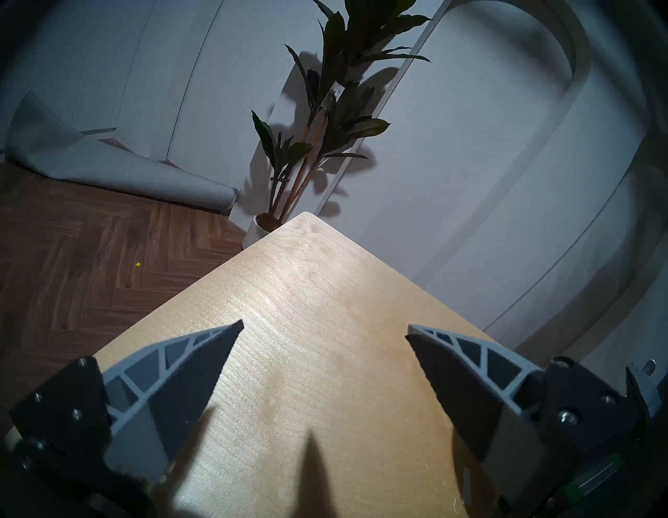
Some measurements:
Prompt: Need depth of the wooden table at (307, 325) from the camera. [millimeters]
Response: about 293 mm

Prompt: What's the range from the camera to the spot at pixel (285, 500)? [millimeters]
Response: about 149 mm

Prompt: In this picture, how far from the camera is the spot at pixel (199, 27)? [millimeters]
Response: about 1349 mm

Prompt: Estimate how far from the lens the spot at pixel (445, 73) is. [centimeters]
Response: about 122.1 cm

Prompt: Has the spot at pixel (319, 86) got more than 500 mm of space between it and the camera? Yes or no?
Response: yes

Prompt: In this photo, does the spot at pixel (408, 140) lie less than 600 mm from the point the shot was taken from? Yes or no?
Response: no

